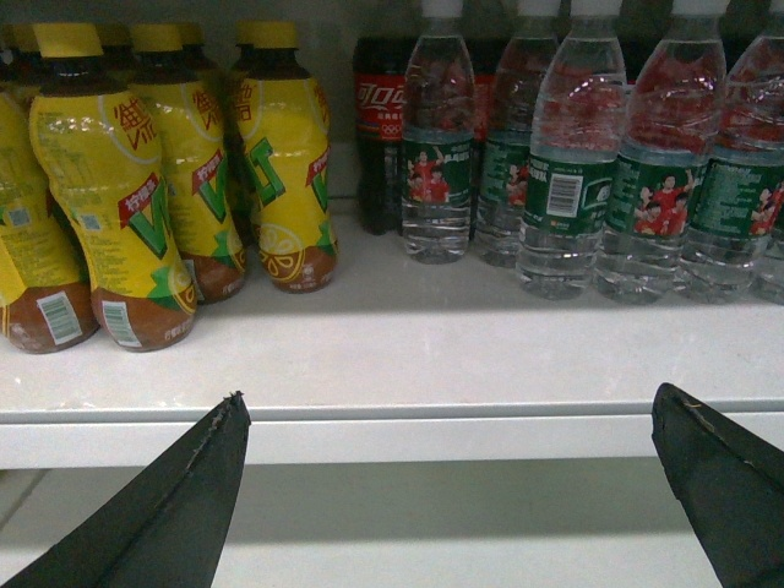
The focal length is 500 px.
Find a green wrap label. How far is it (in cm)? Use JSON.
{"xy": [567, 192], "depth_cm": 36.1}
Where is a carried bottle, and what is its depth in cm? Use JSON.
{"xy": [581, 103], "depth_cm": 33.8}
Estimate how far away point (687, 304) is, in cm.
40.6
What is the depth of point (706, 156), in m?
0.34
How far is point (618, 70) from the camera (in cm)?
33.6
